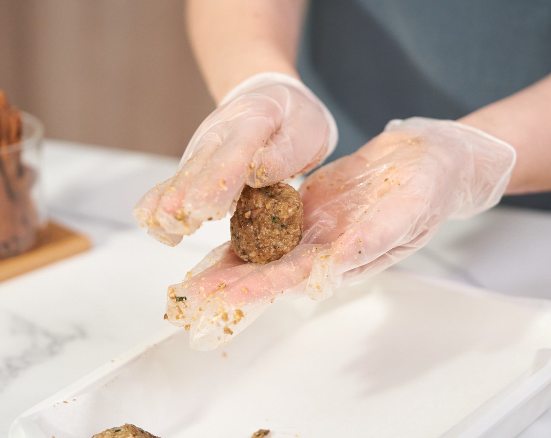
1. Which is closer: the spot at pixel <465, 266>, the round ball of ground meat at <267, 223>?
the round ball of ground meat at <267, 223>
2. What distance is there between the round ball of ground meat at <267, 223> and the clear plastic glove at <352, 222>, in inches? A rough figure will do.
Approximately 2 in.
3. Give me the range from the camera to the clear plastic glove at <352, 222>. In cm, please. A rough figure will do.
About 44 cm from the camera.
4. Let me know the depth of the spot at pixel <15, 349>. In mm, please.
Roughly 479 mm.
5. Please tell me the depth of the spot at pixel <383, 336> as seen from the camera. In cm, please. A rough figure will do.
The camera is 47 cm from the spot at pixel <383, 336>.
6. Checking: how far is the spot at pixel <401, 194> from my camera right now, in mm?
The depth is 423 mm.
